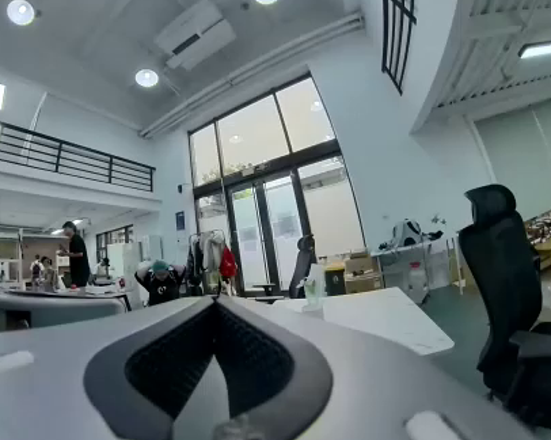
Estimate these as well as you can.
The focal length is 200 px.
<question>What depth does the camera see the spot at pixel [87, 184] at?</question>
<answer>3.12 m</answer>
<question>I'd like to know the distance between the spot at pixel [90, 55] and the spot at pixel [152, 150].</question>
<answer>3.13 m</answer>
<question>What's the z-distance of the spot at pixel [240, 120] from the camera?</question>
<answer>4.55 m</answer>
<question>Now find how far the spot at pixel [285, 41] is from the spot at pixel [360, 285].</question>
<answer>4.65 m</answer>
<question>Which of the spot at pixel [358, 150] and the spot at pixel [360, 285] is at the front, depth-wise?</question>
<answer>The spot at pixel [360, 285]</answer>
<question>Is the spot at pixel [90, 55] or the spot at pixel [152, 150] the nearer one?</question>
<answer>The spot at pixel [90, 55]</answer>
